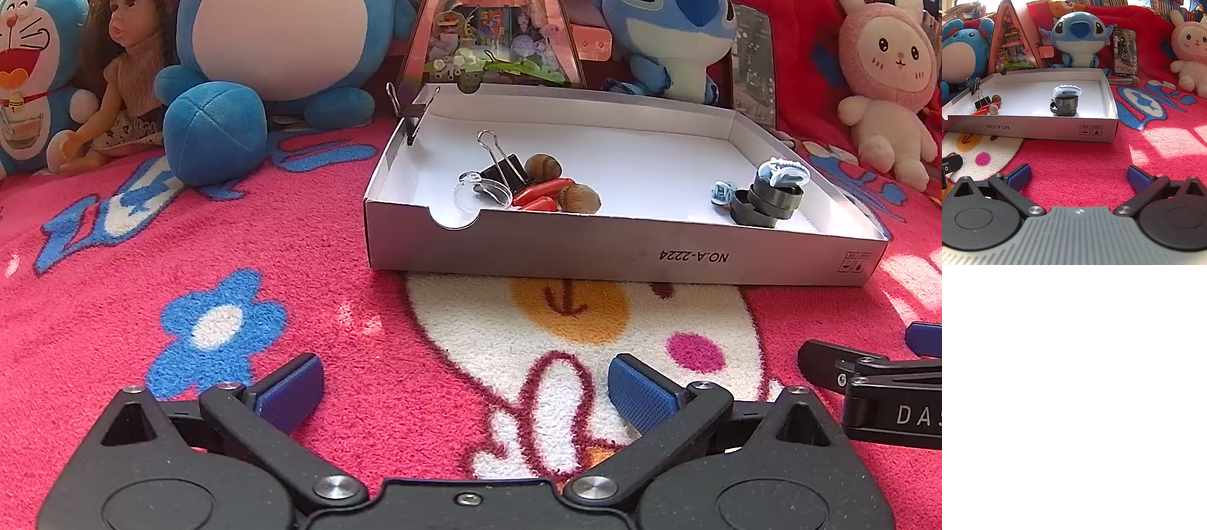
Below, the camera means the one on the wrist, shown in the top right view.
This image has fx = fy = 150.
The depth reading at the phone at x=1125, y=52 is thirty-nine centimetres.
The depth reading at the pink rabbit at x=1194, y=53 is twenty-nine centimetres.
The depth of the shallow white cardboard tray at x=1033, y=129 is eighteen centimetres.
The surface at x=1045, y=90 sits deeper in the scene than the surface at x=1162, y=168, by seventeen centimetres.
